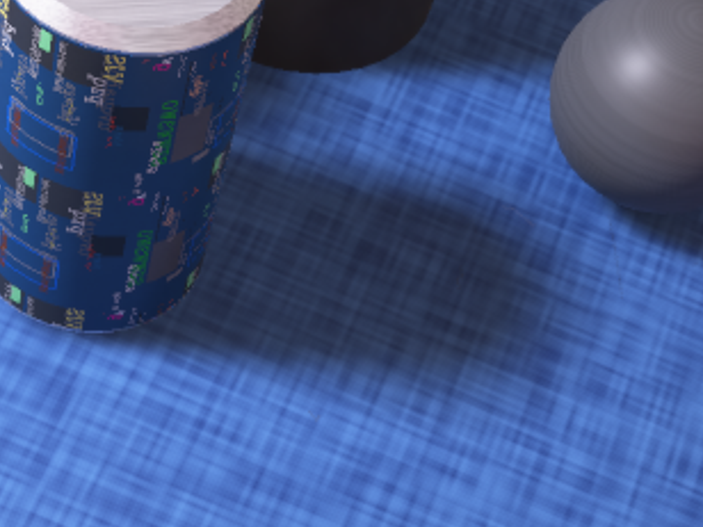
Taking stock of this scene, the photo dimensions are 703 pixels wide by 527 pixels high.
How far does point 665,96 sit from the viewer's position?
0.58 metres

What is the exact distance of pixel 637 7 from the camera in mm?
591

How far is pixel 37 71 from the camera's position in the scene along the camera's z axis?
484 mm

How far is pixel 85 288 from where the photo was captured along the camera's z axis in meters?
0.54

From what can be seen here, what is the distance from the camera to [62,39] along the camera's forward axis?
47.1 cm

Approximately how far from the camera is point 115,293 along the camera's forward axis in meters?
0.55

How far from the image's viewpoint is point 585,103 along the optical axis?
590mm

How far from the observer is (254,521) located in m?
0.54
